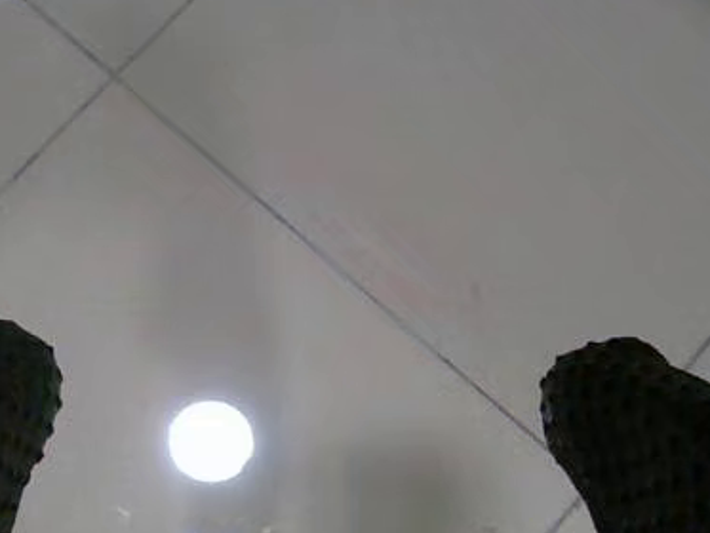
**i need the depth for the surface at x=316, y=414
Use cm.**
About 62.1 centimetres

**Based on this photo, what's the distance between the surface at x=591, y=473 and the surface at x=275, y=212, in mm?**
About 579 millimetres

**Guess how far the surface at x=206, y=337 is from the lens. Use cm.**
About 62.6 centimetres

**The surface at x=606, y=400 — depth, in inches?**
About 3.6 inches

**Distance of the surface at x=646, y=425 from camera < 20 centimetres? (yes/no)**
Yes

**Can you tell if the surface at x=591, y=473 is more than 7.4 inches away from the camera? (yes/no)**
No

